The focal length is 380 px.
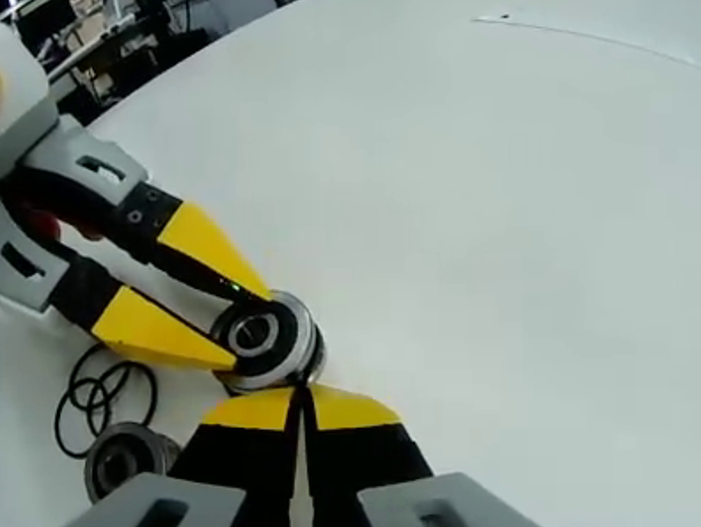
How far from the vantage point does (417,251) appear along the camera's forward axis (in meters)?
0.158

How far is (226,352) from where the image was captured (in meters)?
0.115

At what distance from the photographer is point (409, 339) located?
13.3 centimetres

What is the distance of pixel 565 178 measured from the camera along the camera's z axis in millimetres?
162

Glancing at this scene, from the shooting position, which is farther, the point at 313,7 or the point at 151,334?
the point at 313,7

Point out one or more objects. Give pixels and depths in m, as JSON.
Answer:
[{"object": "wheel", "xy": [268, 339], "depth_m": 0.122}]

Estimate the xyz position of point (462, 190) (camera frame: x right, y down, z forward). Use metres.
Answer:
(0.055, -0.034, 0.174)

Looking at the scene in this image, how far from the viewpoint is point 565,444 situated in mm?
94

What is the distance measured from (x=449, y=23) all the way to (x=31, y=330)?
1.531 ft

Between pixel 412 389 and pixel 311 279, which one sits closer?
pixel 412 389

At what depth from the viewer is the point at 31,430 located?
13.0 centimetres

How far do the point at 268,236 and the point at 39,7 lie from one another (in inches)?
151.81

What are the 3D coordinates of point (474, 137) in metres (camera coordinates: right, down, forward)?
(0.073, -0.069, 0.198)

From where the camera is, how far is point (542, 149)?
0.583 feet

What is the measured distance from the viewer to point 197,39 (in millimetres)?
2023

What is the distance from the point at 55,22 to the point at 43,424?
3.843 meters

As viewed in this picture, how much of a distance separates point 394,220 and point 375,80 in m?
0.161

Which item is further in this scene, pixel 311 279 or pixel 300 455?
pixel 311 279
